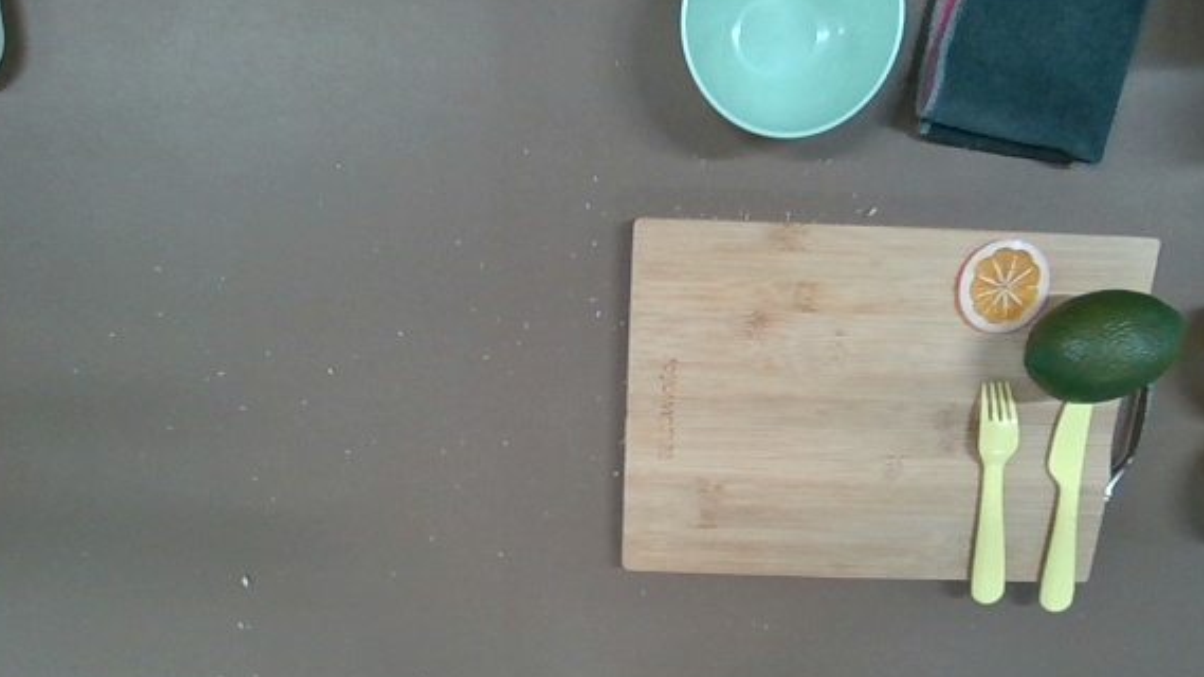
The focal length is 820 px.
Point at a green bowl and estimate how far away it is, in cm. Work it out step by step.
Position in the image: (792, 5)
Endpoints: (682, 29), (902, 29)
Size in pixels = 902 - 682 = 220 px
True size ≈ 11.9 cm
Distance = focal length × true size / size in pixels = 820 × 11.9 / 220 = 44.4 cm
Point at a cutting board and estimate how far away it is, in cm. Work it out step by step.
Position in the image: (811, 367)
Endpoints: (885, 576), (895, 229)
Size in pixels = √((895 - 885)² + (576 - 229)²) = 347 px
True size ≈ 23.4 cm
Distance = focal length × true size / size in pixels = 820 × 23.4 / 347 = 55.3 cm
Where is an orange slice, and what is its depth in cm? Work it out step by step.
Position in the image: (1004, 280)
Endpoints: (1004, 240), (1004, 331)
Size in pixels = 331 - 240 = 91 px
True size ≈ 5.6 cm
Distance = focal length × true size / size in pixels = 820 × 5.6 / 91 = 50.5 cm
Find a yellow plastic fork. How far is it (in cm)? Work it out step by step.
Position in the image: (999, 424)
Endpoints: (990, 602), (1001, 382)
Size in pixels = √((1001 - 990)² + (602 - 382)²) = 220 px
True size ≈ 15.4 cm
Distance = focal length × true size / size in pixels = 820 × 15.4 / 220 = 57.4 cm
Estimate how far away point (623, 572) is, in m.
0.59
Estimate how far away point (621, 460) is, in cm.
56.3
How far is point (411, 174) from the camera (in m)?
0.51
